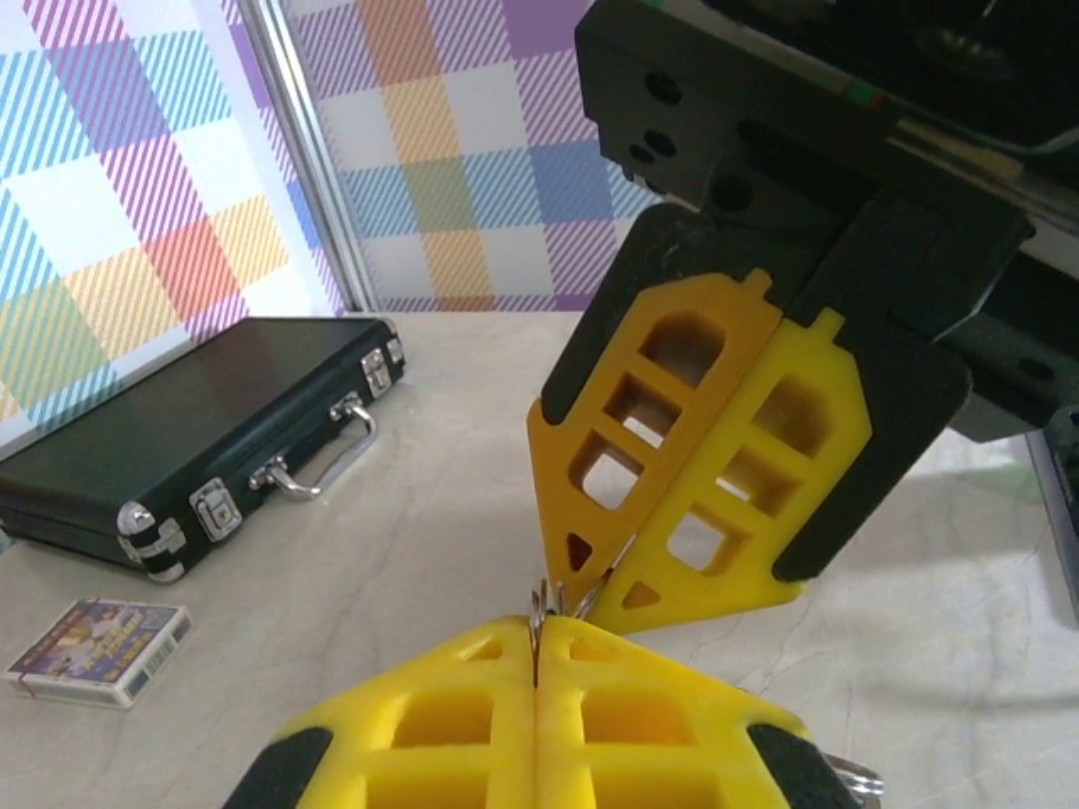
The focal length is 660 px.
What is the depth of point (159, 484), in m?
0.434
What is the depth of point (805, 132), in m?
0.094
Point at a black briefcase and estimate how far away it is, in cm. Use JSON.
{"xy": [159, 472], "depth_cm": 44.6}
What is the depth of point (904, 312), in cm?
9.1
